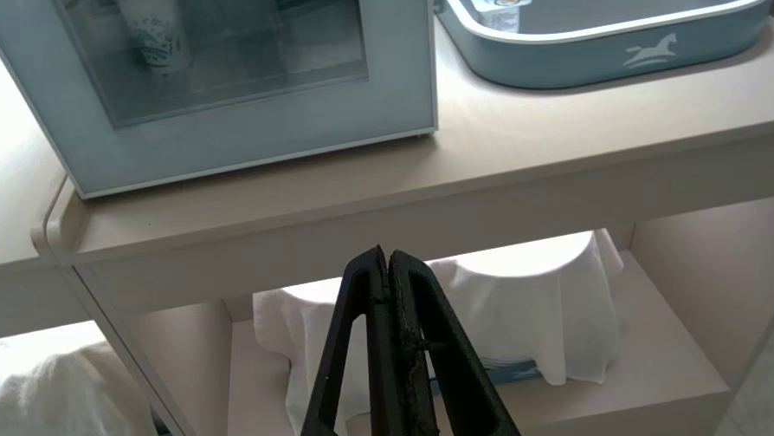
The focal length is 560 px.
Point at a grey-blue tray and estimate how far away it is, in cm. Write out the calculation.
Location: (616, 51)
Edges: (449, 37), (758, 37)
Apparent size = 758 - 449 = 309 px
True size ≈ 33.6 cm
Depth = focal length · true size / apparent size = 560 · 33.6 / 309 = 60.9 cm
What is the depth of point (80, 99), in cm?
51.7
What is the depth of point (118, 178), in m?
0.574
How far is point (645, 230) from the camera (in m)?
1.024
